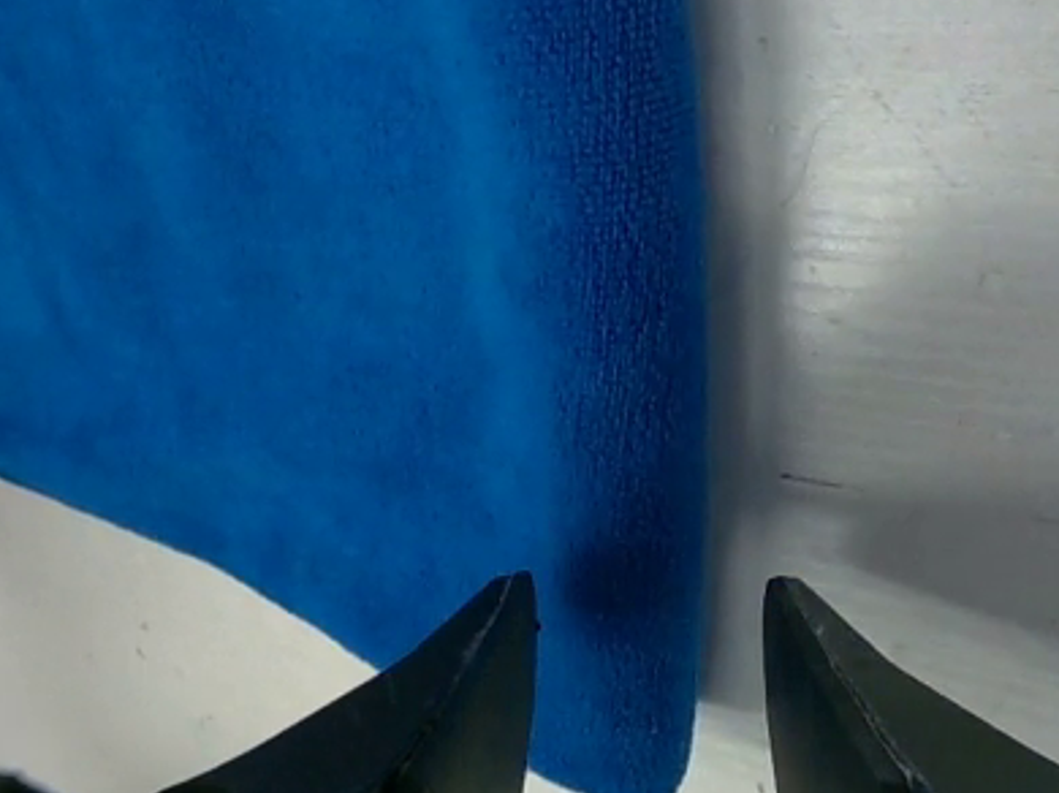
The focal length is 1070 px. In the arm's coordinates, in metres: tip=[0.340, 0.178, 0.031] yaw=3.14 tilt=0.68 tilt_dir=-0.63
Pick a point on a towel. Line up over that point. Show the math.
Towel: pixel (234, 158)
Going straight down, the gripper lands at: (695, 559)
Offset right in the picture ≈ -0.087 m
Offset up in the picture ≈ 0.050 m
Picture right, in the arm's axes = (cos(yaw), sin(yaw)) = (cos(3.14), sin(3.14)) = (-1.000, 0.002)
Picture up, in the arm's axes = (-sin(yaw), cos(yaw)) = (-0.002, -1.000)
Move = offset right × picture right + offset up × picture up = -0.087 × (-1.000, 0.002) + 0.050 × (-0.002, -1.000) = (0.087, -0.050) m
New position = tip + move = (0.340, 0.178) + (0.087, -0.050) = (0.427, 0.128) m
Length of the move = √(0.087² + (-0.050)²) = 0.100 m
Lined up to begin with (within 0.02 m)? 0.100 ≥ 0.02, so no
